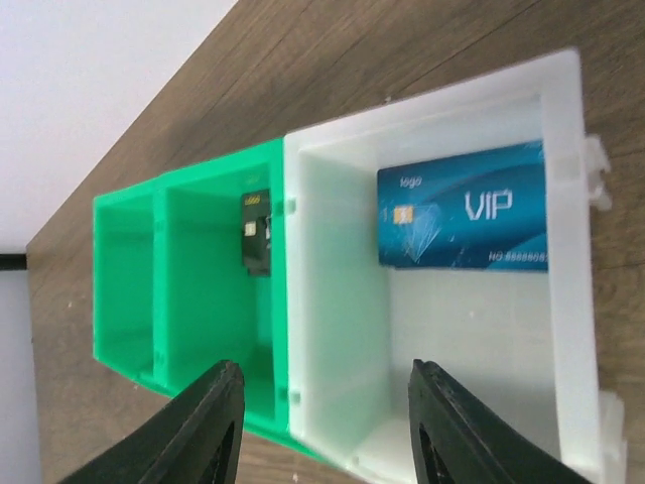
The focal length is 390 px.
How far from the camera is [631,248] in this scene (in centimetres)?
16.6

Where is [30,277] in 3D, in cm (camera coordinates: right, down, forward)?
(-55.6, 6.9, 74.7)

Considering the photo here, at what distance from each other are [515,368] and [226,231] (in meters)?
0.207

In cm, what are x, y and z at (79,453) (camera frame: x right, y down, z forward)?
(-35.4, 30.9, 57.0)

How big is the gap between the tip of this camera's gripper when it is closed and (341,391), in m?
0.111

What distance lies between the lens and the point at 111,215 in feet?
1.142

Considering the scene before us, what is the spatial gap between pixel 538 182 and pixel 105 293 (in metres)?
0.339

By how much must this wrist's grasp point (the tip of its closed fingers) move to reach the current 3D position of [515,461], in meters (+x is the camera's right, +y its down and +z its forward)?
(0.026, -0.004, -0.041)

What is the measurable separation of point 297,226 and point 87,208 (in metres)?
0.506

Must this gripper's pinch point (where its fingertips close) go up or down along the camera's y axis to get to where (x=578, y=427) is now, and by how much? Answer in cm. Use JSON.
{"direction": "down", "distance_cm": 1.9}

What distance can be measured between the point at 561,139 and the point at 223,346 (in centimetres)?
24.9

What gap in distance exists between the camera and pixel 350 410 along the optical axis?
0.203 meters

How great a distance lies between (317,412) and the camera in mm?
183

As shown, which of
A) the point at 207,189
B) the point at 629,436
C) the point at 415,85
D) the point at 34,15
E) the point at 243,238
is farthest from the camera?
the point at 34,15

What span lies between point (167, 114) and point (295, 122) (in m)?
0.198

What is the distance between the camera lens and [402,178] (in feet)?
0.680

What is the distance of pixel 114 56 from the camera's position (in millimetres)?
378

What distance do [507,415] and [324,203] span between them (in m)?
0.139

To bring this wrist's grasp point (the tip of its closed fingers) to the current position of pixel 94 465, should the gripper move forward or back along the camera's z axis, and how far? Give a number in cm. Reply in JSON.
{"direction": "back", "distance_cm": 4.2}

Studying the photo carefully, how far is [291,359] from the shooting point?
0.601 ft

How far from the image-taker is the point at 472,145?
177 millimetres

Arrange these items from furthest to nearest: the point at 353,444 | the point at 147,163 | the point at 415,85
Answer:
1. the point at 147,163
2. the point at 415,85
3. the point at 353,444

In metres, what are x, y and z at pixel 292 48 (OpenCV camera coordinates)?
(-0.021, -0.148, 0.300)

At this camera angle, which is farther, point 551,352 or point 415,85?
point 415,85

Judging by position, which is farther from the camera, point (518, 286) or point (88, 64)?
point (88, 64)

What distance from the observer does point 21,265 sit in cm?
79.9

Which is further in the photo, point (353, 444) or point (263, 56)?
point (263, 56)
